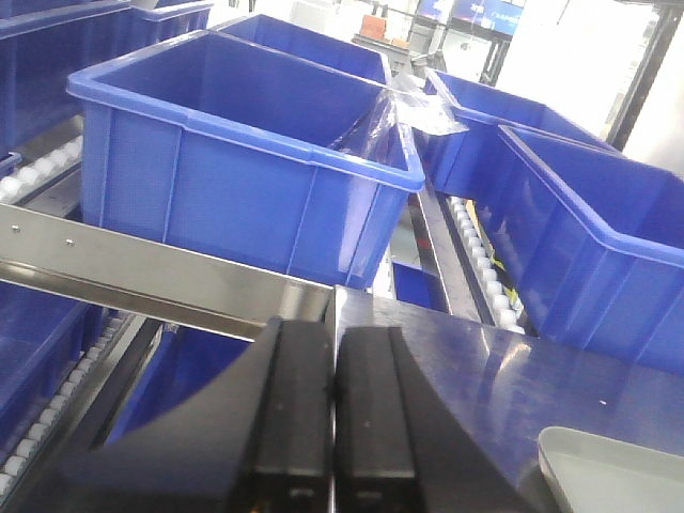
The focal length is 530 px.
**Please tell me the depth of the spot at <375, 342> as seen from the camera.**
4.2 inches

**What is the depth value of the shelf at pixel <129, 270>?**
23.3 inches

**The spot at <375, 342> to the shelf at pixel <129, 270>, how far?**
21.2 inches

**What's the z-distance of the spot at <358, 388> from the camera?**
3.6 inches

